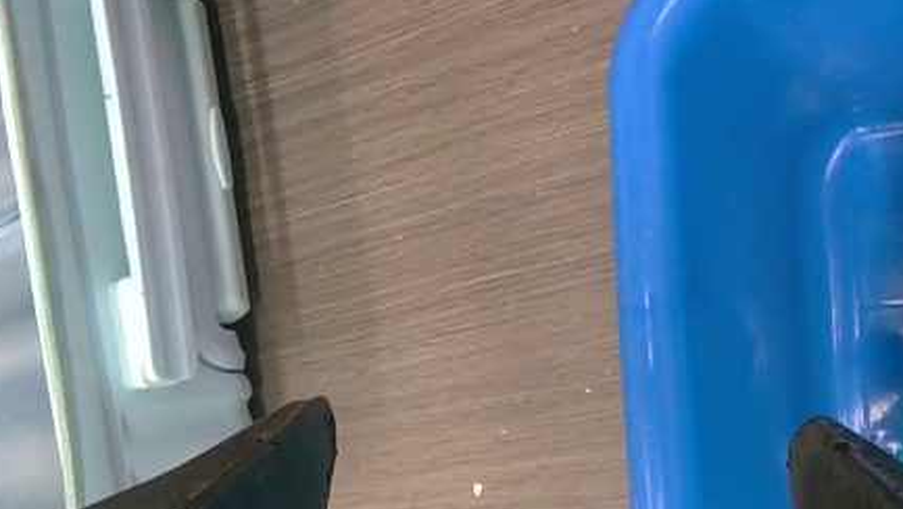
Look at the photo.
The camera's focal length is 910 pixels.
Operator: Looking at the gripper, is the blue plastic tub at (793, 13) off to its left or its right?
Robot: For the blue plastic tub, it's right.
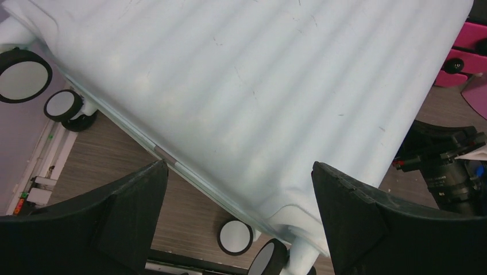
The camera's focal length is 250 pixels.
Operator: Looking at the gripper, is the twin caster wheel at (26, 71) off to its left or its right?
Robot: For the twin caster wheel at (26, 71), it's left.
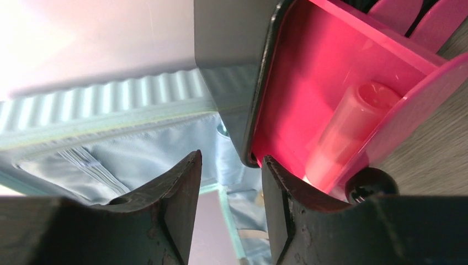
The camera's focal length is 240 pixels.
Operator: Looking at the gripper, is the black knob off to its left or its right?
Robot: For the black knob, it's right.
